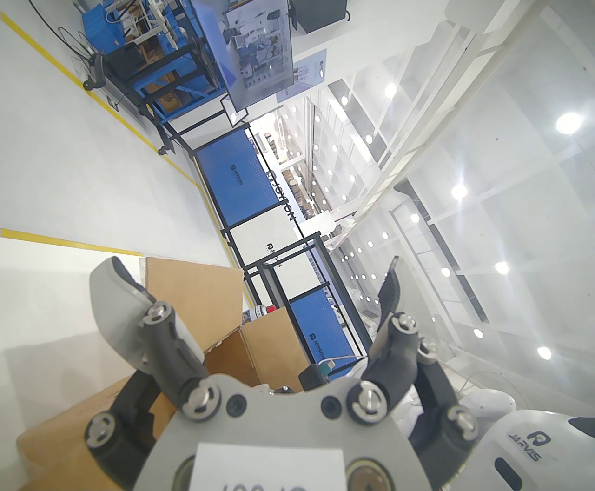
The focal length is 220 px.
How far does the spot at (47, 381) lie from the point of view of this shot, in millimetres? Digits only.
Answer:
236
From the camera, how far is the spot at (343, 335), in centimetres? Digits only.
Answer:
302.6
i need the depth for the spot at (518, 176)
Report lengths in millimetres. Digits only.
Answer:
3887
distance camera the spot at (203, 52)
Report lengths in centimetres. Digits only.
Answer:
210.6
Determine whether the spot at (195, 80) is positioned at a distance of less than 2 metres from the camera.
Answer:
no
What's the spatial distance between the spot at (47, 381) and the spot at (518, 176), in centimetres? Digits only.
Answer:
616.1
